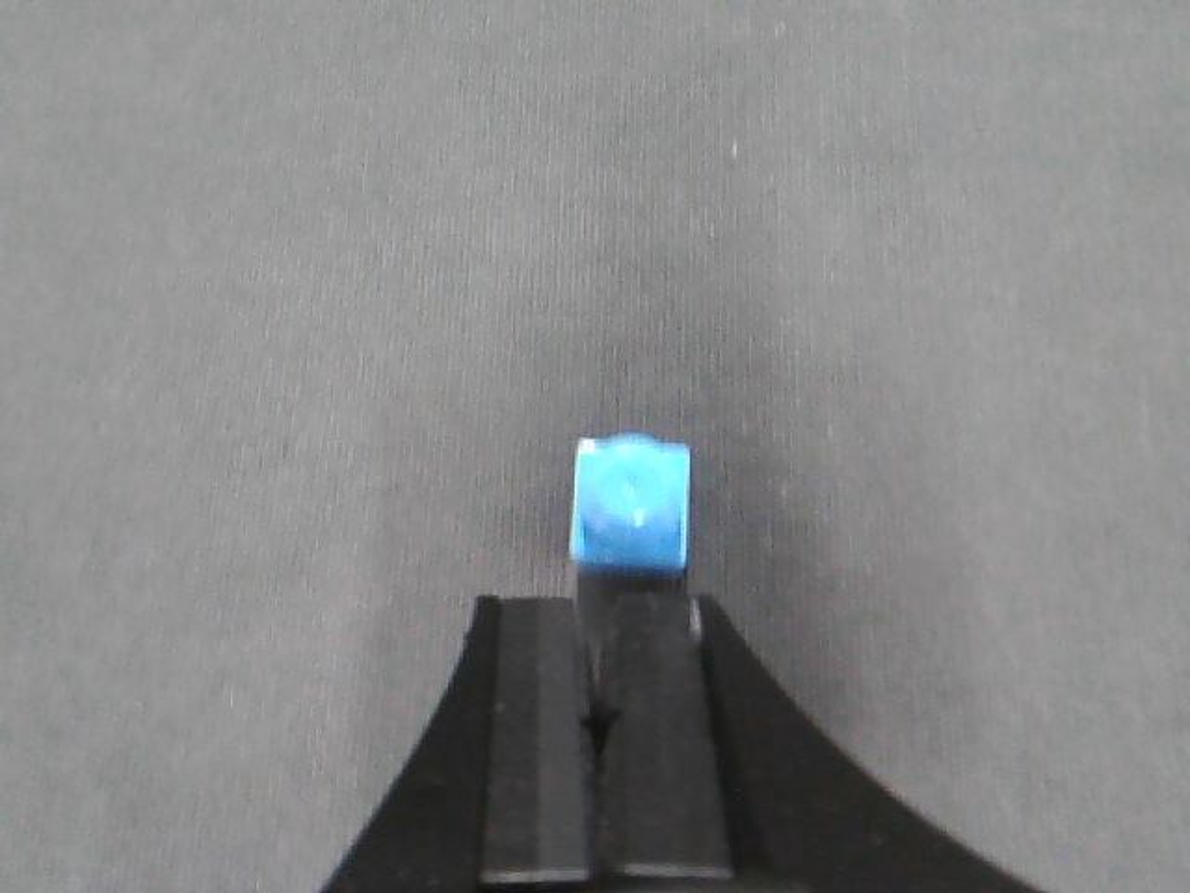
the light blue block at pixel (629, 519) grip opening - 3.0 cm
depth of the light blue block at pixel (629, 519) - 24.6 cm
